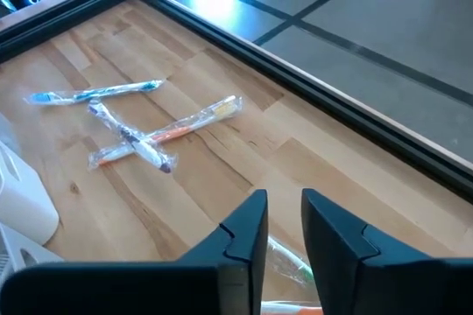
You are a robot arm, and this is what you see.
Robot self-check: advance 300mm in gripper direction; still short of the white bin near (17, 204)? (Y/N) N
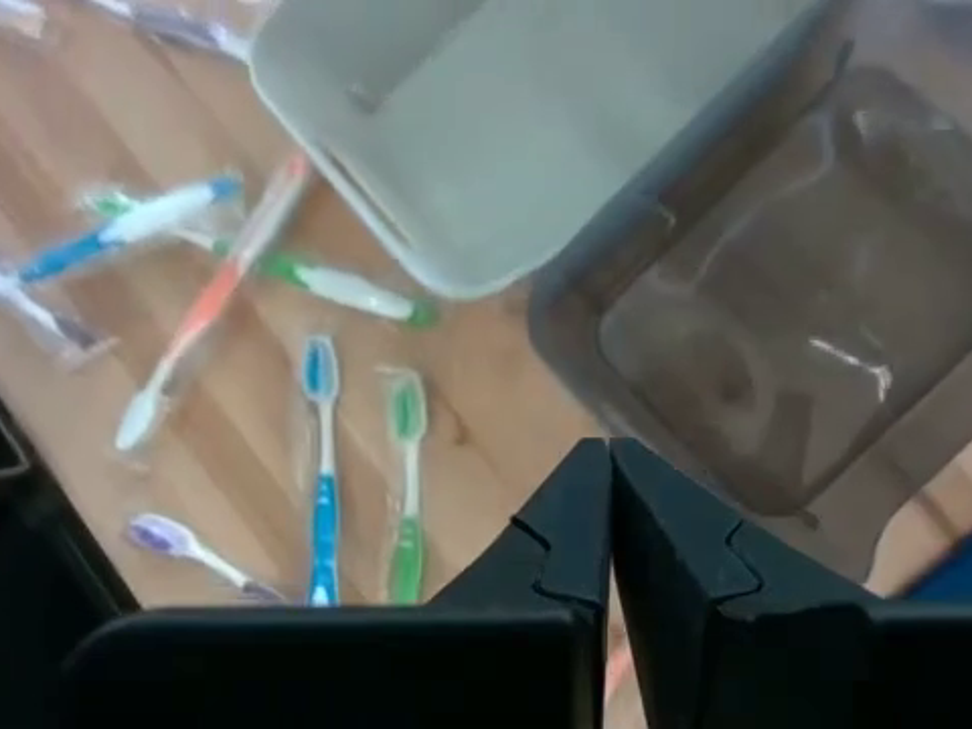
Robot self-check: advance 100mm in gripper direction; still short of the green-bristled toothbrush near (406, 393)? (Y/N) Y
